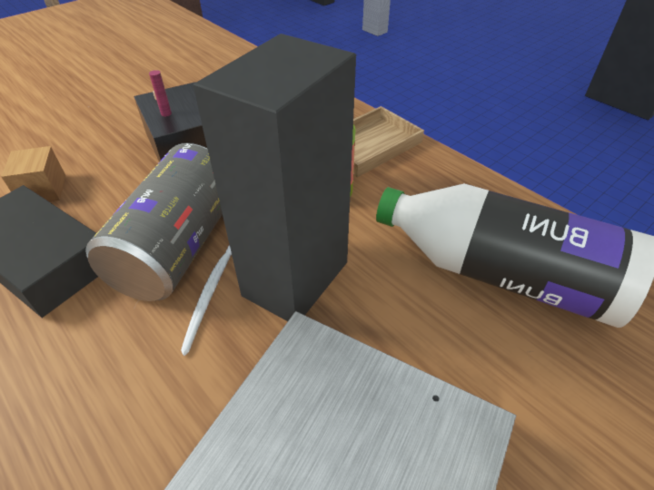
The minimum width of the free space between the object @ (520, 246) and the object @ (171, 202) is 125 mm.
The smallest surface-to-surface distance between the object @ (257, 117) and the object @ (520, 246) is 31 mm.
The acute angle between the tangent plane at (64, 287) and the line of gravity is 0 deg.
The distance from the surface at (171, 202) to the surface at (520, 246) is 248 mm.
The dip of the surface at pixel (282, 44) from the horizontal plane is 0 deg.
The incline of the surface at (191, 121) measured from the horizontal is 0 deg.
